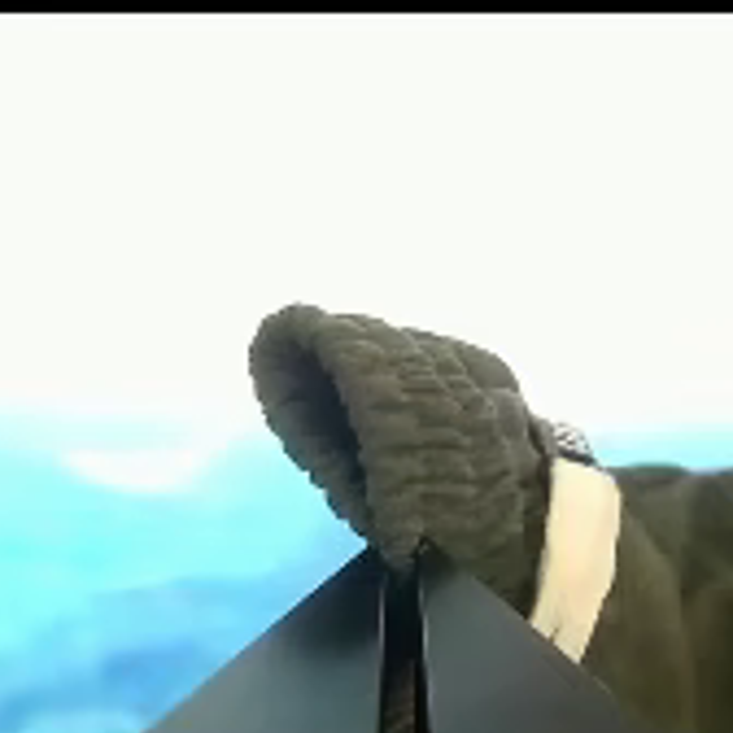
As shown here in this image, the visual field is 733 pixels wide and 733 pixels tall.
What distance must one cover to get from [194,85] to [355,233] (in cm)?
13.5

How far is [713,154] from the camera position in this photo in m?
0.586

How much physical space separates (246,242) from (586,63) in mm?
247

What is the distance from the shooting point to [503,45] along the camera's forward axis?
62.5 cm

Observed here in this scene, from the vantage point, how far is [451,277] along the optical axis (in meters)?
0.513

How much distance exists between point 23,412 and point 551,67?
14.25 inches

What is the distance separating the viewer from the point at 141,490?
0.425 metres

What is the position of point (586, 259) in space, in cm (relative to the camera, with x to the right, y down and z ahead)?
(11.1, -5.4, 52.9)

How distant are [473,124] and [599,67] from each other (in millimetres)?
96

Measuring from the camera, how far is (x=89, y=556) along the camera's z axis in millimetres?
405

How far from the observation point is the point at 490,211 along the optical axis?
54.3 cm

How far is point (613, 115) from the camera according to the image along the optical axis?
1.957 feet

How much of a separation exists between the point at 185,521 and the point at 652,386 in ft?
0.727

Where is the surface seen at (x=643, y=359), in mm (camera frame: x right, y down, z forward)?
(130, -3, 494)

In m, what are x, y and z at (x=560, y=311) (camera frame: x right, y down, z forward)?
(0.094, -0.026, 0.507)

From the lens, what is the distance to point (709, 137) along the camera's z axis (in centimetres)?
59.4

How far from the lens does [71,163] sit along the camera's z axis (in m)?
0.533

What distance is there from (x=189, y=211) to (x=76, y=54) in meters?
0.132
